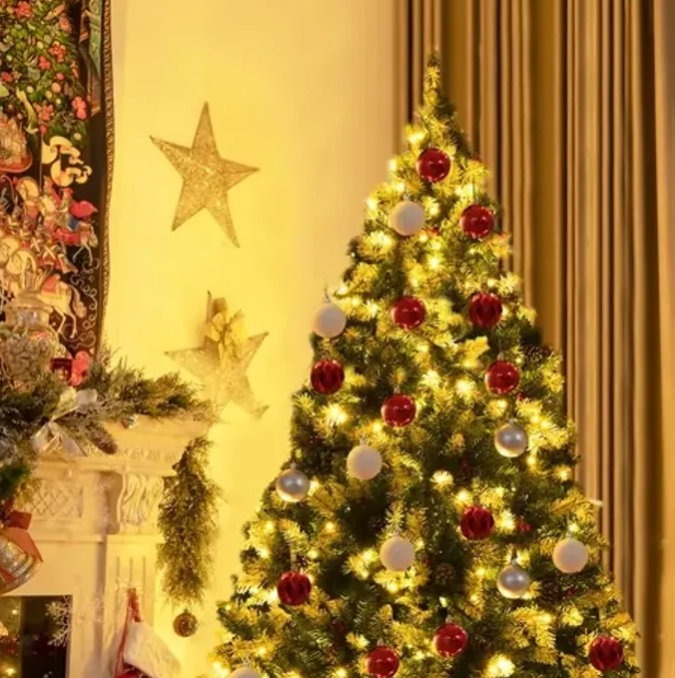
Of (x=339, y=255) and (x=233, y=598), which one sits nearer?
(x=233, y=598)

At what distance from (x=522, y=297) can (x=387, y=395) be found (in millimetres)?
1516

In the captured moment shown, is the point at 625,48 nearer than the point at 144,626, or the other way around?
the point at 144,626

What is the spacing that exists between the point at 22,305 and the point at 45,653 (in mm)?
907

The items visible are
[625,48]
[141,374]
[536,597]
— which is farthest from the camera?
[625,48]

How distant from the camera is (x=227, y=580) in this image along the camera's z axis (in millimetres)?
4801

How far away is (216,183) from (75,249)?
26.6 inches

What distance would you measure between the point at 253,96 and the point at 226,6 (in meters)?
0.30

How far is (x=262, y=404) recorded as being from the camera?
16.4ft

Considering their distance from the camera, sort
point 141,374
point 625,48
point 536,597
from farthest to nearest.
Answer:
1. point 625,48
2. point 141,374
3. point 536,597

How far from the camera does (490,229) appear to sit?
359cm

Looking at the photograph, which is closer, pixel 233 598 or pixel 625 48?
pixel 233 598

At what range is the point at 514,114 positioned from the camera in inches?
203

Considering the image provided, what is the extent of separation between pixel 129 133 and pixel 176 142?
0.62ft

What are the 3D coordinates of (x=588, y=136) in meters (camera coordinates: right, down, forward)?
(0.81, -0.65, 4.93)

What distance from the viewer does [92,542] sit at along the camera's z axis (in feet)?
12.8

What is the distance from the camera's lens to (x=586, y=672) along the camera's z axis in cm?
334

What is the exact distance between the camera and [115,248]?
4.54 m

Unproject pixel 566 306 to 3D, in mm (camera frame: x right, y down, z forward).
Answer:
(744, -107, 4959)

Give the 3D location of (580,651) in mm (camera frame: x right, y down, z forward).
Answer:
(543, 699, 3385)

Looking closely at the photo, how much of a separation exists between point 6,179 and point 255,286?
1.09m

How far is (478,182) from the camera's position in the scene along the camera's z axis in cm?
364

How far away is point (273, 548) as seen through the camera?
346 centimetres
